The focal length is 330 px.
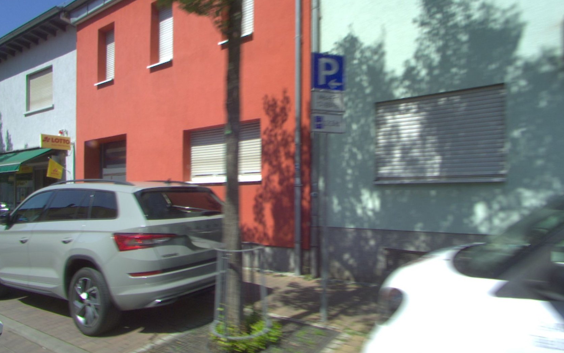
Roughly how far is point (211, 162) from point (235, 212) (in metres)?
4.82

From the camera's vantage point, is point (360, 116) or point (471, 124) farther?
point (360, 116)

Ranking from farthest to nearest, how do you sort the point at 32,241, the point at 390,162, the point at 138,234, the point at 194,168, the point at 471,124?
the point at 194,168 → the point at 390,162 → the point at 471,124 → the point at 32,241 → the point at 138,234

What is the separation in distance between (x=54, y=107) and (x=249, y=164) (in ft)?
30.2

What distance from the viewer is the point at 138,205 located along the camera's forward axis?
11.5 ft

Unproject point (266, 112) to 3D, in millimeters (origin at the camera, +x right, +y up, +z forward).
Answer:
(-301, 1210, 6646)

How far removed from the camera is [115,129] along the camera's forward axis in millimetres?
9674

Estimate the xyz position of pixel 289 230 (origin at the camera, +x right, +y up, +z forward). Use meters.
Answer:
(0.16, -0.98, 6.19)

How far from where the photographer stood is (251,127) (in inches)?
280

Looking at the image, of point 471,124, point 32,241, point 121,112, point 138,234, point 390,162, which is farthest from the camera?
point 121,112

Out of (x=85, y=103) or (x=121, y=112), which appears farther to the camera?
(x=85, y=103)

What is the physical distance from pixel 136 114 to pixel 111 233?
21.1 feet

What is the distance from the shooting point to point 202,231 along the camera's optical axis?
12.5 feet

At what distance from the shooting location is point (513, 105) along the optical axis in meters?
4.40

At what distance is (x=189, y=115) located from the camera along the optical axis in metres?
7.93

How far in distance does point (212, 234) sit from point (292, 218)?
245cm

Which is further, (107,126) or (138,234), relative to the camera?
(107,126)

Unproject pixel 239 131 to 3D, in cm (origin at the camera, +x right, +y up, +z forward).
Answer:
(-39, 40, 313)

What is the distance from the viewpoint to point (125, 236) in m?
3.42

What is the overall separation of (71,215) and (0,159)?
11.4 metres

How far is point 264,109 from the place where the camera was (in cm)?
672

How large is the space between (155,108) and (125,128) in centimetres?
132

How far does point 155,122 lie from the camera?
28.4 feet
